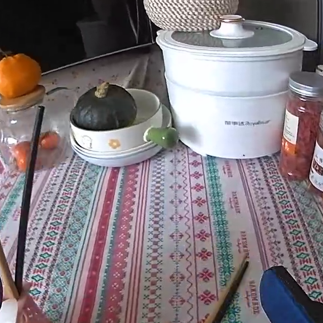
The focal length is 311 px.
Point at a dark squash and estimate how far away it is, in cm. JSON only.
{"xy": [103, 108], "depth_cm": 45.0}
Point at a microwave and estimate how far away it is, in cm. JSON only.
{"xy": [59, 3], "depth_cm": 51.3}
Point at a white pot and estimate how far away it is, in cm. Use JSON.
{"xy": [226, 99], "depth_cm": 38.4}
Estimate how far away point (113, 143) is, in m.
0.444
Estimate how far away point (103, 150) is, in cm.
45.6
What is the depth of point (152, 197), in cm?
42.3
